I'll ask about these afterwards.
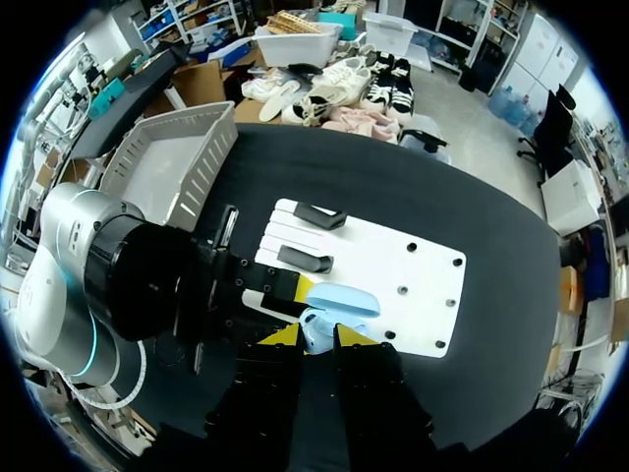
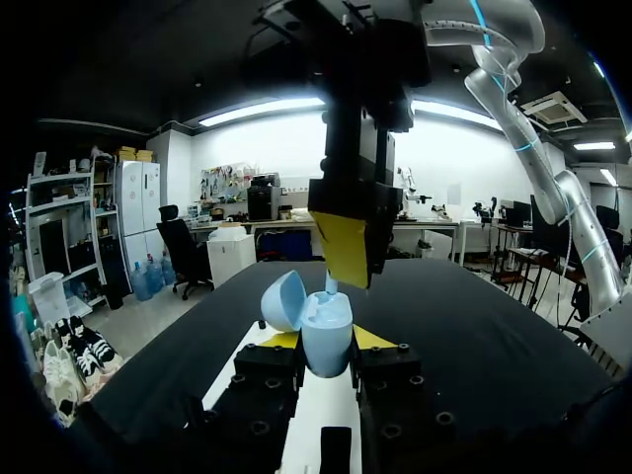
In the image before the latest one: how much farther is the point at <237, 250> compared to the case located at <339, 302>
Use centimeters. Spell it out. Seventeen centimetres.
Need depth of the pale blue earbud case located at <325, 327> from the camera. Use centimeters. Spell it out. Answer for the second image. Nine centimetres.
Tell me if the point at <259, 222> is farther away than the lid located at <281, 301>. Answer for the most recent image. Yep.
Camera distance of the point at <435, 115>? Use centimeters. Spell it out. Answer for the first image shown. One hundred thirty-five centimetres.
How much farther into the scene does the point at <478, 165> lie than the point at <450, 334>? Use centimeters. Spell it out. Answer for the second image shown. Two hundred thirty-six centimetres.
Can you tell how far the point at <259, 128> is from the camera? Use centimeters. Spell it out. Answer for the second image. Two hundred eighty-nine centimetres.
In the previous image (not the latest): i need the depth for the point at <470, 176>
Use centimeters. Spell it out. Thirty-one centimetres.
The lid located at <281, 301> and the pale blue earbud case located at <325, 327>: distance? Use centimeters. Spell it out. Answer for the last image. Two centimetres.
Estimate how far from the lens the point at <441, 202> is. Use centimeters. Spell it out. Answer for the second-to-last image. Twenty-nine centimetres.
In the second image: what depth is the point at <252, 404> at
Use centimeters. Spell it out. Five centimetres.
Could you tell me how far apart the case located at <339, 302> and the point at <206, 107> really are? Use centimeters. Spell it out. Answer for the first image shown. Forty-one centimetres.
